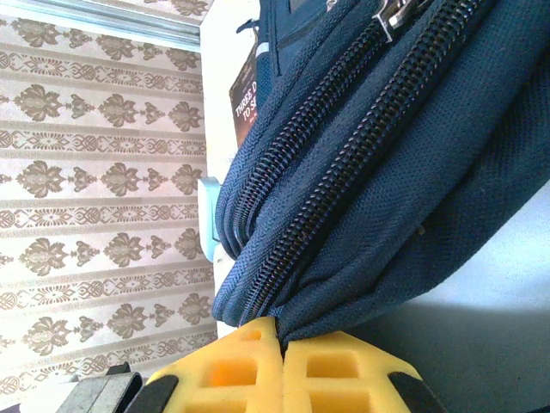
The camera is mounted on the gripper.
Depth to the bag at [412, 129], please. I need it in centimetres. 7.6
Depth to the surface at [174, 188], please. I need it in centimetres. 72.3
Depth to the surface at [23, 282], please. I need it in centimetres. 57.9
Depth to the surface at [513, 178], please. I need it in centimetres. 7.3
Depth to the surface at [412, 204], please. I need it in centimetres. 7.5
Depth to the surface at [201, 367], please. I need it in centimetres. 6.6
